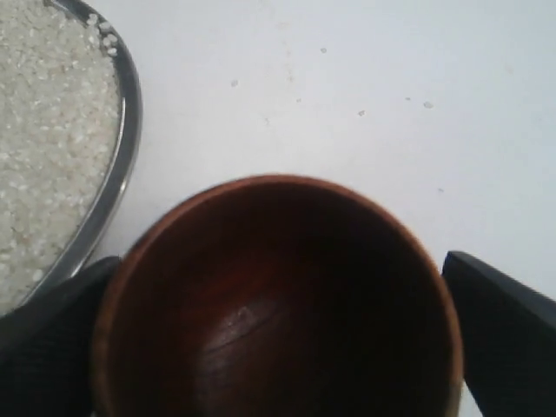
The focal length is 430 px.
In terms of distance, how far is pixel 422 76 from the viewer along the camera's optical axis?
22.8 centimetres

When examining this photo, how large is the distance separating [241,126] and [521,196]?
0.13 m

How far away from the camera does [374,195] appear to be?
18.6 cm

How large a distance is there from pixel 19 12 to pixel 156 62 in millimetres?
65

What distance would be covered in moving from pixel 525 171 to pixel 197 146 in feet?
0.49

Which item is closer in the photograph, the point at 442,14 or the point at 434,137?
the point at 434,137

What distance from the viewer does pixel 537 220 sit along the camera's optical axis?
0.18 metres

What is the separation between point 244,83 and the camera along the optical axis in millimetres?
225

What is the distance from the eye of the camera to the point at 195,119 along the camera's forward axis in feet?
0.69

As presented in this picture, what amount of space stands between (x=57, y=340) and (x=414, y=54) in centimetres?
22.4

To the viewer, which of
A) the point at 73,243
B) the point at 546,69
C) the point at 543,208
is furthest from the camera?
the point at 546,69

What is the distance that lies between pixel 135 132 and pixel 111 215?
3.2 centimetres

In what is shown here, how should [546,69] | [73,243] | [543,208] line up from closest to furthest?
[73,243]
[543,208]
[546,69]

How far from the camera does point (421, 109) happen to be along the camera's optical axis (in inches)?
8.48

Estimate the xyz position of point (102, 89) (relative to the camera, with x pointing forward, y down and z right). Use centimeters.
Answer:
(16.0, -3.8, -6.5)

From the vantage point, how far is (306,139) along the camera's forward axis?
204 millimetres

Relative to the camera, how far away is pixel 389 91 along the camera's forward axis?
0.729 feet

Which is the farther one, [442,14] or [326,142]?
[442,14]

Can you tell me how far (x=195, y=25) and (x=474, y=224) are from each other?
18.6 centimetres

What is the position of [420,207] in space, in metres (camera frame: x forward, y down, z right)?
(0.184, 0.007, 0.061)

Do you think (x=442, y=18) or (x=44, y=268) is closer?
(x=44, y=268)

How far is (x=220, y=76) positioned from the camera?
22.7cm

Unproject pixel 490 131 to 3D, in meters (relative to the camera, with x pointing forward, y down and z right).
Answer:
(0.208, -0.029, 0.103)
